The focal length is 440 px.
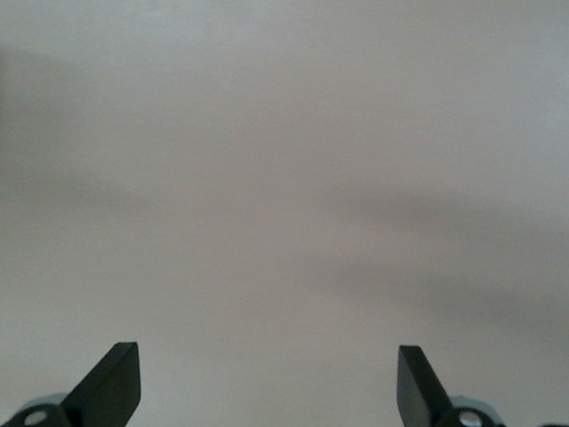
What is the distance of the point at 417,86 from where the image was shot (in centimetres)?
45.6

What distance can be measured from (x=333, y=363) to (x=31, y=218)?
1.346ft

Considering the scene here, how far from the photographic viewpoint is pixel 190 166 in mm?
503

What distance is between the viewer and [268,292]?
53.8cm

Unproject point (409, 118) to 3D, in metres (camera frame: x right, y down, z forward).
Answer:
(0.135, -0.103, 0.466)

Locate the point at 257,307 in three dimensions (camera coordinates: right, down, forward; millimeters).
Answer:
(-33, 114, 545)

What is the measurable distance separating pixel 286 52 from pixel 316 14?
4.9 centimetres

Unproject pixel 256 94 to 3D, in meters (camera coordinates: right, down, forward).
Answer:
(-0.031, -0.129, 0.474)

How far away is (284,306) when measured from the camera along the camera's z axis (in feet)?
1.774

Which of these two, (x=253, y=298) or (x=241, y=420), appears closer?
(x=253, y=298)

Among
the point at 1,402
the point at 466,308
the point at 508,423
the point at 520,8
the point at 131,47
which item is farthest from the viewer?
the point at 1,402

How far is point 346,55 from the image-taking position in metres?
0.454

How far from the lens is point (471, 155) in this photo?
470 mm

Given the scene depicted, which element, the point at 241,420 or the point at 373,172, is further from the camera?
the point at 241,420

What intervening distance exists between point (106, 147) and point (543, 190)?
19.47 inches

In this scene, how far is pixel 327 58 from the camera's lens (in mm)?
456

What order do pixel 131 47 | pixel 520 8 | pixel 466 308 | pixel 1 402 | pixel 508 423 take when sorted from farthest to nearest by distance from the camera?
pixel 1 402, pixel 508 423, pixel 466 308, pixel 131 47, pixel 520 8

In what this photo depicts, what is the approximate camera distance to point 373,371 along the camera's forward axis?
0.555 meters

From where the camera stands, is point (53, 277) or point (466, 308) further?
point (53, 277)

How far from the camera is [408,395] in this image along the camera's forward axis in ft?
0.443

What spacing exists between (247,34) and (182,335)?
0.370 meters

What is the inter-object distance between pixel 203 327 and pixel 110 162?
229 mm

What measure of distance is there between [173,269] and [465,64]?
1.328ft
